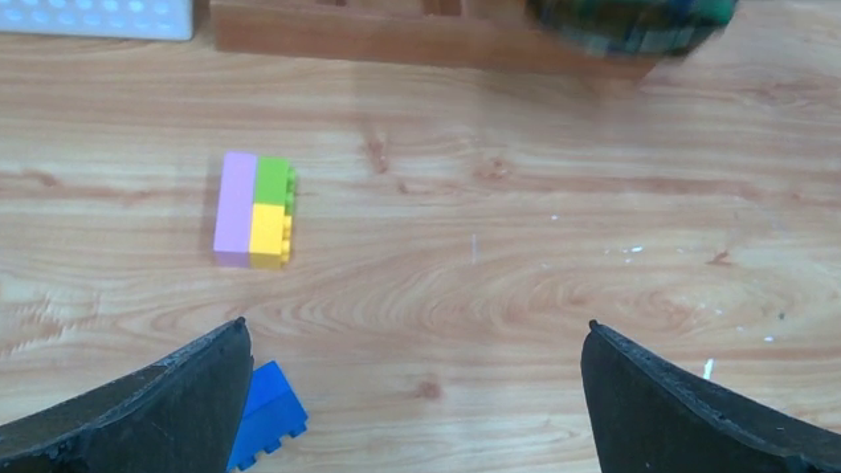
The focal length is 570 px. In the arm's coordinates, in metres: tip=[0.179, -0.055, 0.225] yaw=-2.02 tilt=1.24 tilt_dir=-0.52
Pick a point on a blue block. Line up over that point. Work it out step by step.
Blue block: at (273, 420)
Where the gripper would land: (336, 413)
Offset right in the image ≈ -0.037 m
Offset up in the image ≈ -0.009 m
Image right, in the arm's axes = (cos(yaw), sin(yaw)) = (cos(-2.02), sin(-2.02)) = (-0.434, -0.901)
Image up, in the arm's axes = (-sin(yaw), cos(yaw)) = (0.901, -0.434)
Move = offset right × image right + offset up × image up = -0.037 × (-0.434, -0.901) + (-0.009) × (0.901, -0.434) = (0.008, 0.037) m
Goal = tip + move = (0.179, -0.055) + (0.008, 0.037) = (0.187, -0.018) m
Distance to move = √(0.008² + 0.037²) = 0.038 m
Lined up already (within 0.02 m)? 0.038 ≥ 0.02, so no
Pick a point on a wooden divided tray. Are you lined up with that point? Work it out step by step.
Wooden divided tray: at (390, 17)
Where the gripper would land: (336, 413)
Offset right in the image ≈ 0.015 m
Offset up in the image ≈ 0.259 m
Image right, in the arm's axes = (cos(yaw), sin(yaw)) = (cos(-2.02), sin(-2.02)) = (-0.434, -0.901)
Image up, in the arm's axes = (-sin(yaw), cos(yaw)) = (0.901, -0.434)
Move = offset right × image right + offset up × image up = 0.015 × (-0.434, -0.901) + 0.259 × (0.901, -0.434) = (0.227, -0.126) m
Goal = tip + move = (0.179, -0.055) + (0.227, -0.126) = (0.406, -0.181) m
Distance to move = √(0.227² + (-0.126)²) = 0.260 m
Lined up (within 0.02 m)? 0.260 ≥ 0.02, so no
